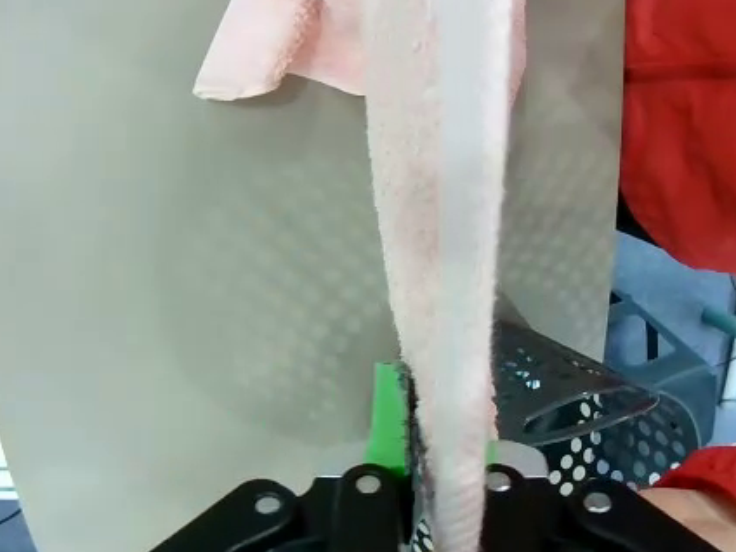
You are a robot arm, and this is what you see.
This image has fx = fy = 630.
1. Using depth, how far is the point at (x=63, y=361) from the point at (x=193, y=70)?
Close to 27 centimetres.
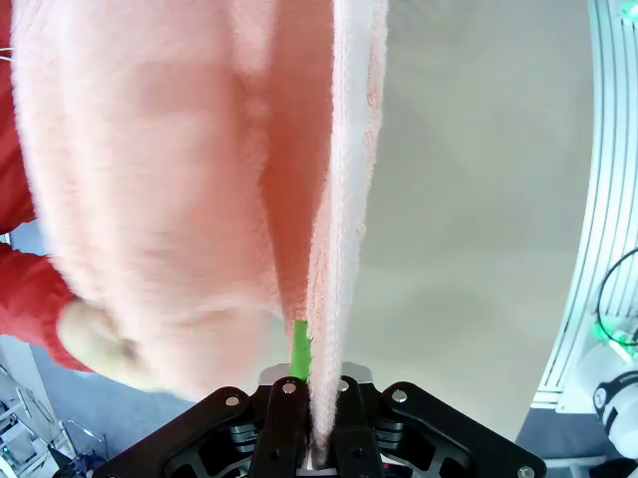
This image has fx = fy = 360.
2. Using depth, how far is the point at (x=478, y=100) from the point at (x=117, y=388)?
Close to 277 centimetres.
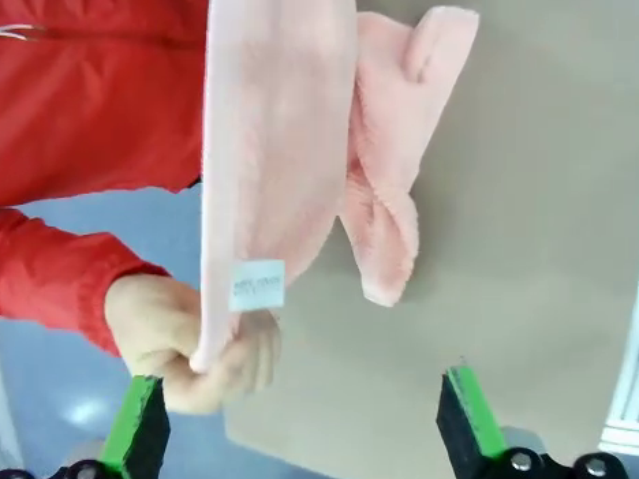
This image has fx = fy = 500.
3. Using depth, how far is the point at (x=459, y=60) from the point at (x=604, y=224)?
Close to 26 centimetres.
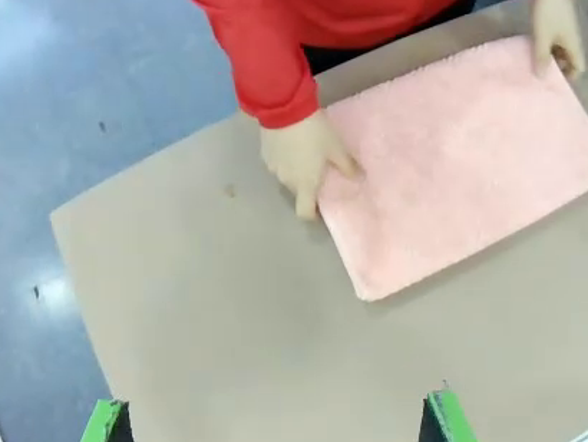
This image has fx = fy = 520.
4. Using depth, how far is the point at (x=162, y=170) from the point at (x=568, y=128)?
Close to 58 centimetres.
